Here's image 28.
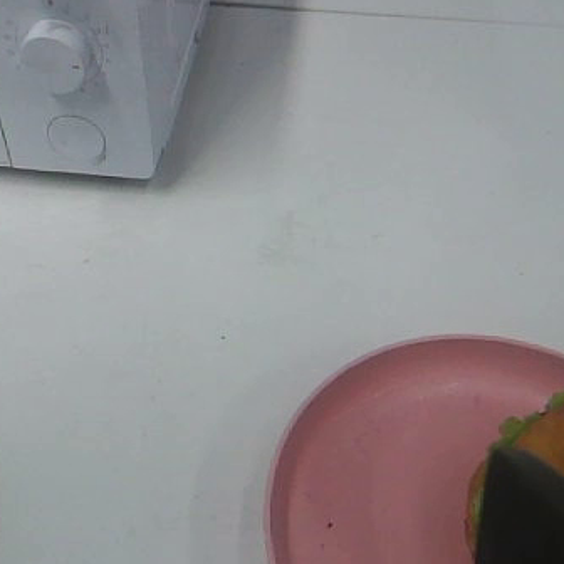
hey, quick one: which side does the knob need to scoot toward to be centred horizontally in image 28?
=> Right
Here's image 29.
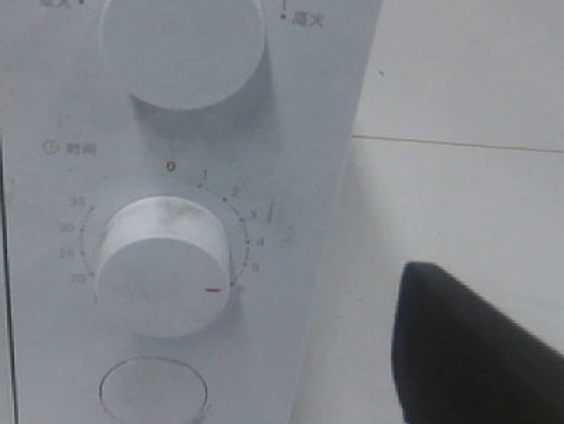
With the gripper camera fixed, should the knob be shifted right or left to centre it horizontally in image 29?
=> Right
